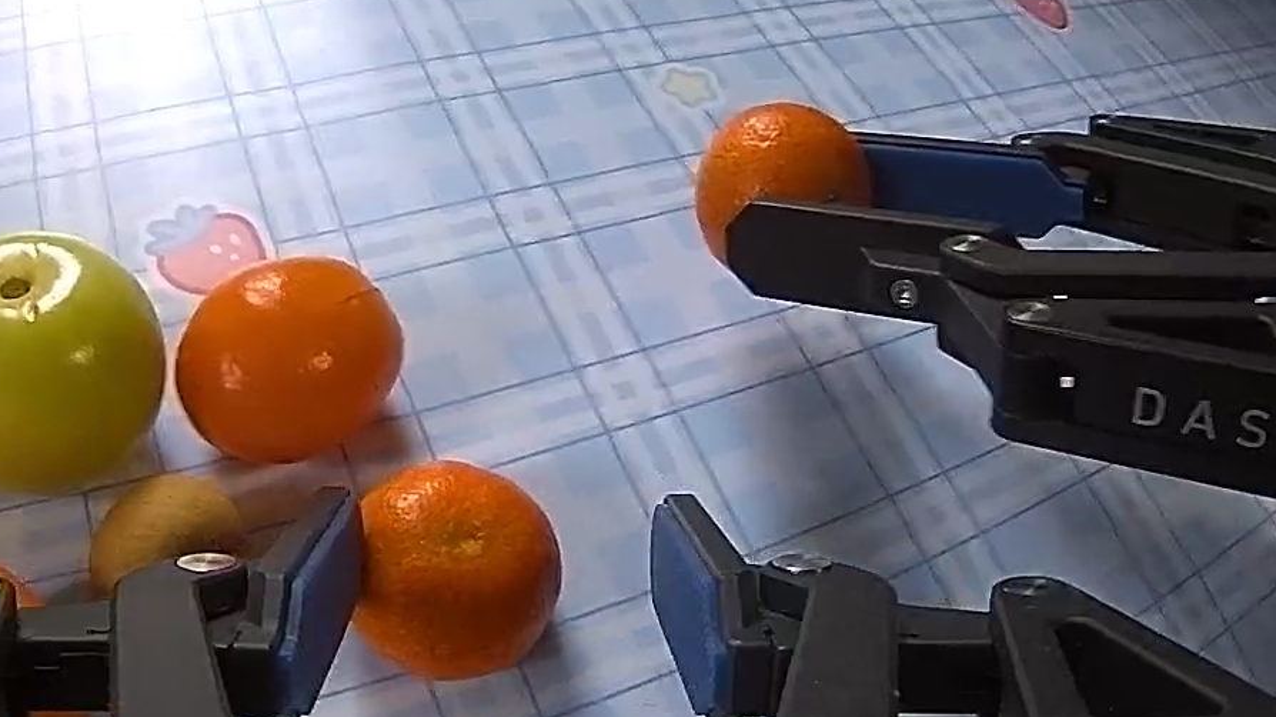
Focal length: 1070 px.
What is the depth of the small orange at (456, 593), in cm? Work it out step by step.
Real size ≈ 3.3 cm
Edges: (451, 680), (465, 463)
Apparent size = √((465 - 451)² + (680 - 463)²) = 217 px
Depth = focal length × real size / apparent size = 1070 × 3.3 / 217 = 16.3 cm
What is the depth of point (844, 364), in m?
0.233
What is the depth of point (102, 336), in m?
0.171
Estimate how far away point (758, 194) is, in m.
0.199
